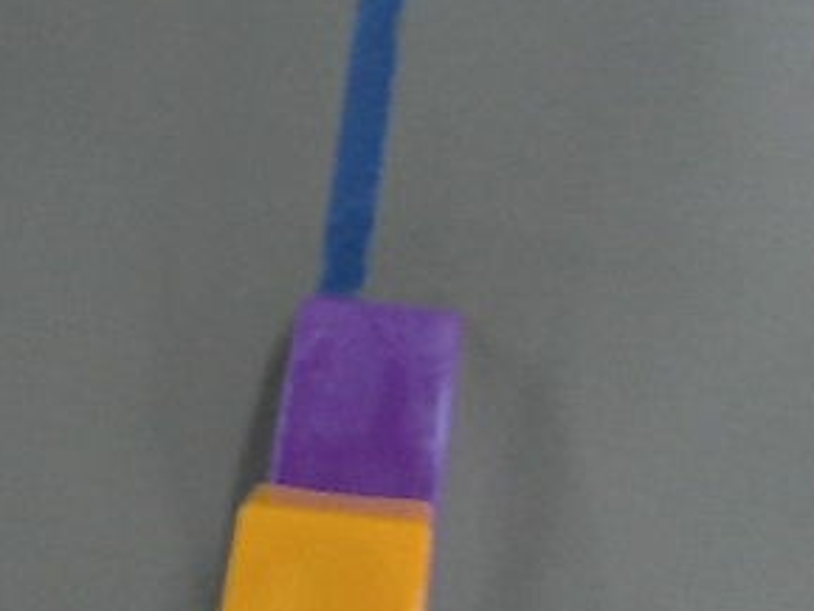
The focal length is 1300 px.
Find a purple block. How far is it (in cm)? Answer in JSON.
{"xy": [376, 367], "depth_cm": 25.5}
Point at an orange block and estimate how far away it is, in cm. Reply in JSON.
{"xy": [325, 592], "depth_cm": 22.2}
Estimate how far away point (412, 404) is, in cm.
25.3
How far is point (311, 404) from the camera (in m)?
0.254
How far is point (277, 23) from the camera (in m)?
0.281
